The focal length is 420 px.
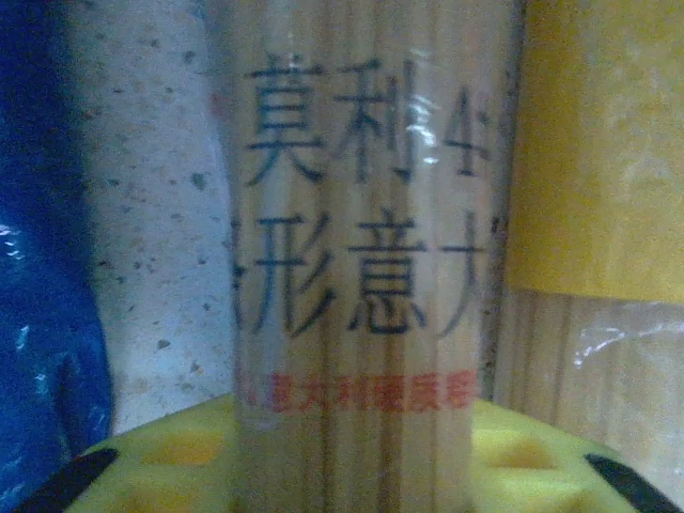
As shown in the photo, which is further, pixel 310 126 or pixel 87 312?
pixel 87 312

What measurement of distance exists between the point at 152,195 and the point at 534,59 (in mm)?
88

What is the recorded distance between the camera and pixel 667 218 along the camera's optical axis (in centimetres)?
7.8

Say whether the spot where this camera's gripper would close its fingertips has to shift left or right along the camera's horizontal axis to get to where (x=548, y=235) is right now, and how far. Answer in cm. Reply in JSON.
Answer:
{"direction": "right", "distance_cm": 4.1}

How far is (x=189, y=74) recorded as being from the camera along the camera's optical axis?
96 mm

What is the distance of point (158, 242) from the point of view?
0.097m

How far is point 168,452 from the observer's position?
0.064 metres

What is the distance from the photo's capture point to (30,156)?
7.3 cm

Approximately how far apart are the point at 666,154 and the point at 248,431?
0.088m

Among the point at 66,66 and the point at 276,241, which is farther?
the point at 66,66

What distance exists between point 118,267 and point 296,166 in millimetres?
66

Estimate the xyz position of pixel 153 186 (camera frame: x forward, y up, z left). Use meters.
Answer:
(0.097, 0.016, 0.044)

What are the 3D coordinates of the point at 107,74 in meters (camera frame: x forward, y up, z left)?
(0.094, 0.042, 0.054)

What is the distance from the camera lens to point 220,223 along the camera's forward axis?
0.098 metres

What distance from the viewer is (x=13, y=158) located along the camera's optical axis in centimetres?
7.0

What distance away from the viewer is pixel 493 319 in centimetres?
10.4

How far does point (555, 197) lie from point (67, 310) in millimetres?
100

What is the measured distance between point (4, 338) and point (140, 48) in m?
0.067

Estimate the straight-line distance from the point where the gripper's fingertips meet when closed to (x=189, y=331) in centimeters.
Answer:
4.1

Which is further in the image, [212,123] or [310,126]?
[212,123]

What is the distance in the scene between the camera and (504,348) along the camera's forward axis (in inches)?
4.09

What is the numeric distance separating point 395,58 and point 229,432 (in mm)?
63

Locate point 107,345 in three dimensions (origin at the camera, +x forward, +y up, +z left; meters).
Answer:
(0.098, -0.021, 0.056)

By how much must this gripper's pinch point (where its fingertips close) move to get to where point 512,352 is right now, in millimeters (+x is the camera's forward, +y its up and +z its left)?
(10, 10, -41)
